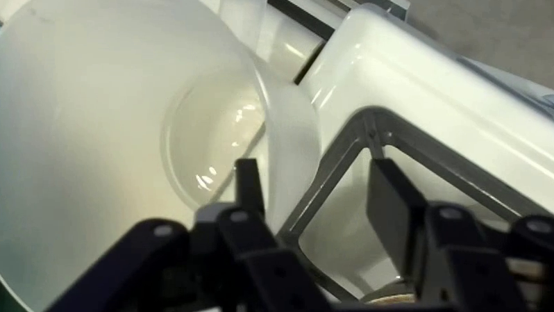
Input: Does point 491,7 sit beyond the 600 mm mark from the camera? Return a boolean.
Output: true
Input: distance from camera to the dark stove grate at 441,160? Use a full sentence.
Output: The dark stove grate at 441,160 sits 34.8 cm from the camera.
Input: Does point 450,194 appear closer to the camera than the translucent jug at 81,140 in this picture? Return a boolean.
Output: false
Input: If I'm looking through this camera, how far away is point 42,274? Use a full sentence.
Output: Point 42,274 lies at roughly 20.8 cm from the camera.
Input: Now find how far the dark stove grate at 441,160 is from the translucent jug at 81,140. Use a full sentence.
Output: The 3D distance between the translucent jug at 81,140 and the dark stove grate at 441,160 comes to 23.0 cm.
